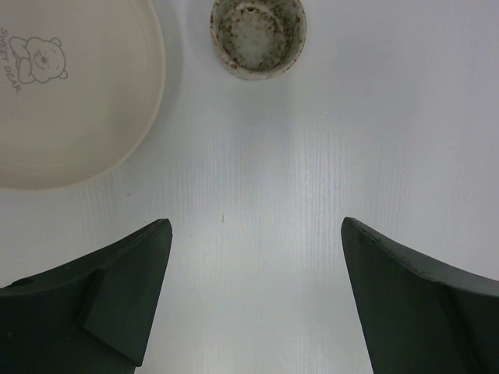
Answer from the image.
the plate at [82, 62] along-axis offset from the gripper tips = 0.14 meters.
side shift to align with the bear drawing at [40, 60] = 0.17 meters to the left.
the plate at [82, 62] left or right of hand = Left.
